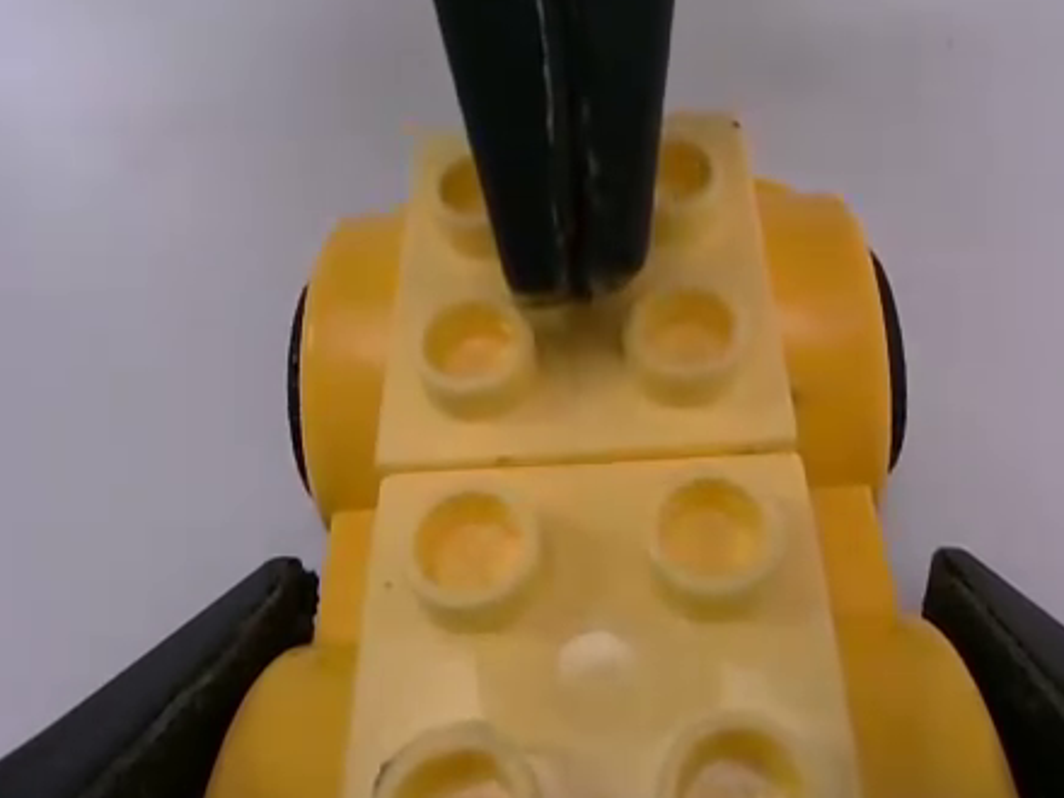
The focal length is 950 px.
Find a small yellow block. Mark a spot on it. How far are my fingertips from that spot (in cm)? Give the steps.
Where the fingertips would meet: pixel (621, 610), depth ≈ 9.5 cm
Small yellow block: pixel (598, 651), depth ≈ 6.2 cm
Forward = object depth - fingertip depth = 6.2 - 9.5 = -3.3 cm
Right of the fingertips ≈ -0.2 cm
Down from the fingertips ≈ -0.9 cm
Straight-line distance = √(forward² + right² + down²) = √((-3.3)² + (-0.2)² + (-0.9)²) = 3.4 cm
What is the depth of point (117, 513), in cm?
11.2
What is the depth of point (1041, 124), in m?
0.15
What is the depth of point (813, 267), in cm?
8.9
